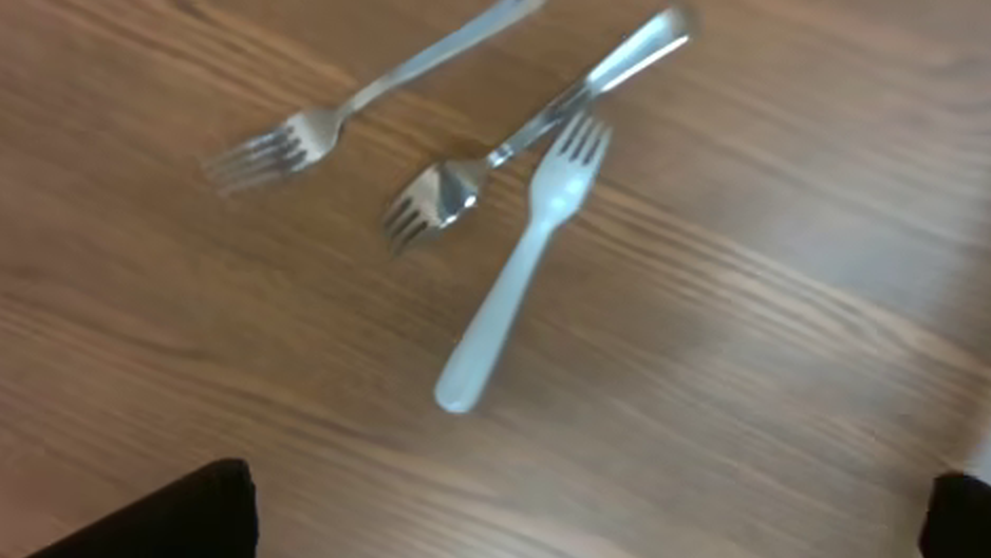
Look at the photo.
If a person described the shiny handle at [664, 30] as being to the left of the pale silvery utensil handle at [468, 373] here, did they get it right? no
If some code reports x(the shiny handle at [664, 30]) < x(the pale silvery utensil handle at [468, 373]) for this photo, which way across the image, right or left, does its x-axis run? left
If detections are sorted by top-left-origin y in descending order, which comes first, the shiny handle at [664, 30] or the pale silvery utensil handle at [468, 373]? the pale silvery utensil handle
